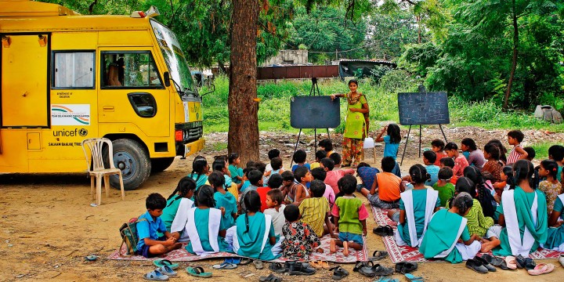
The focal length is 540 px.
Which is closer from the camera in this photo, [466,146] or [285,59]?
[466,146]

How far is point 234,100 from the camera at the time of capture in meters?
9.52

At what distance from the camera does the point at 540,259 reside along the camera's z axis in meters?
5.51

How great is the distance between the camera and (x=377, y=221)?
707 cm

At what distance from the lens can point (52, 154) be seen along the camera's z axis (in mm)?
9102

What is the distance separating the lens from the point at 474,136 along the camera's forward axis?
1440 centimetres

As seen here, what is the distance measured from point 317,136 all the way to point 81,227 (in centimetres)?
823

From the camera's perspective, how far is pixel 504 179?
686 centimetres

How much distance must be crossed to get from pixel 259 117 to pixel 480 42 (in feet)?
25.9

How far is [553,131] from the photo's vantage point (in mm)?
14844

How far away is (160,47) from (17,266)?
4.60 m

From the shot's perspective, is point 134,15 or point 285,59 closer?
point 134,15

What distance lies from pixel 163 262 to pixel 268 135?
9985 mm

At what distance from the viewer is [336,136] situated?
14.6 metres

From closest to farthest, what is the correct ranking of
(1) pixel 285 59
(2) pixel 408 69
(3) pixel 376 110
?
(3) pixel 376 110
(2) pixel 408 69
(1) pixel 285 59

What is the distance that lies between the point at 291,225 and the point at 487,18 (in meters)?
13.7

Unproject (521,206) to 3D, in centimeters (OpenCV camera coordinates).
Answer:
(245, 67, 556)

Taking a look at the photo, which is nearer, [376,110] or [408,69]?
[376,110]

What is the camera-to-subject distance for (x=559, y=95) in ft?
61.7

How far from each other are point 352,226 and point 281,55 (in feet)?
83.8

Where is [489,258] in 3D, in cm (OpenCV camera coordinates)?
(207, 117, 543)

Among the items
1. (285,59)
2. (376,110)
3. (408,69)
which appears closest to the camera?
(376,110)

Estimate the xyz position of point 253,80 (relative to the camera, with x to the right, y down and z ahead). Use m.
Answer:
(-0.50, -1.06, 9.50)
